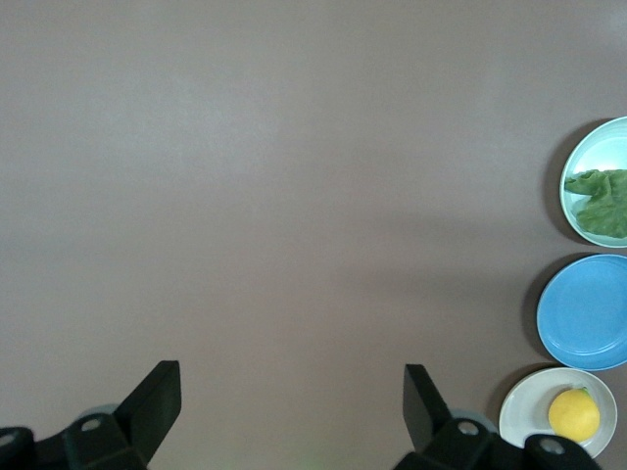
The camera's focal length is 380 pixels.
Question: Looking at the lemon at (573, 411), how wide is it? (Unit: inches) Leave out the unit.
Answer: 3.0

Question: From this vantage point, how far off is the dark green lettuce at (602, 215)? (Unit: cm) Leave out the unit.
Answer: 58.3

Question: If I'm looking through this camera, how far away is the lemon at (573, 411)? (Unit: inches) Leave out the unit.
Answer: 23.8

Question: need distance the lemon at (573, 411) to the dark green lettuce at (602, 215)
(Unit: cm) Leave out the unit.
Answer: 31.5

